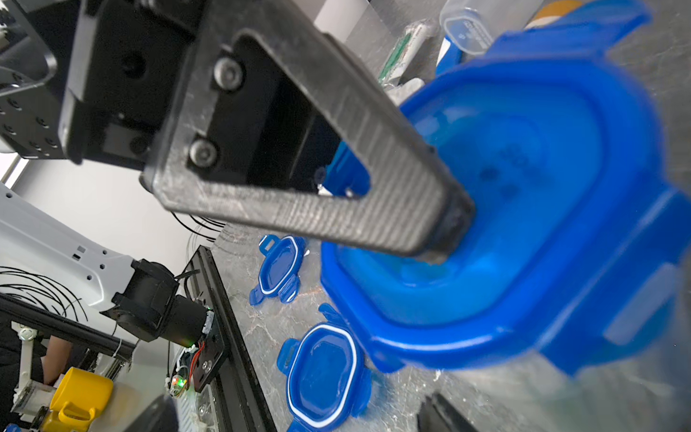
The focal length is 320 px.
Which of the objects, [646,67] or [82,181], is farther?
[82,181]

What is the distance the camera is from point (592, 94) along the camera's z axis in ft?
0.240

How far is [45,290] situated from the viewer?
589 mm

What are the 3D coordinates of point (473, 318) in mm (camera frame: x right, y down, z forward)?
(26, 20, 70)

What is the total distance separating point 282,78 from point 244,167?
0.026 meters

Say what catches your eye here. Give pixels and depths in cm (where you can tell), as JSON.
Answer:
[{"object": "blue four-tab lid", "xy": [543, 180], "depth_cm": 7.2}, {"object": "upright clear plastic jar", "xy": [641, 402]}]

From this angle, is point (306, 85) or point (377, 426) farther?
point (377, 426)

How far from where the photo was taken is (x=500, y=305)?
6.8 cm

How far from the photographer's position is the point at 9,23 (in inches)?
6.52

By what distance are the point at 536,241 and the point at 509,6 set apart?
0.333 metres

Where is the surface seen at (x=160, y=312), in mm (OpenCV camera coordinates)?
(-261, 126, 408)

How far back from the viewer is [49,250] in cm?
31.0

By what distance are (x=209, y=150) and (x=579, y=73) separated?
8.8 centimetres

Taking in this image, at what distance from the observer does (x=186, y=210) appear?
85mm

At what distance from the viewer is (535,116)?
0.080 meters

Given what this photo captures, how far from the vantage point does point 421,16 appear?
524 millimetres

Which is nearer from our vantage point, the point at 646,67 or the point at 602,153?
the point at 602,153

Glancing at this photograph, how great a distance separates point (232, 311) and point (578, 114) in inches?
18.73
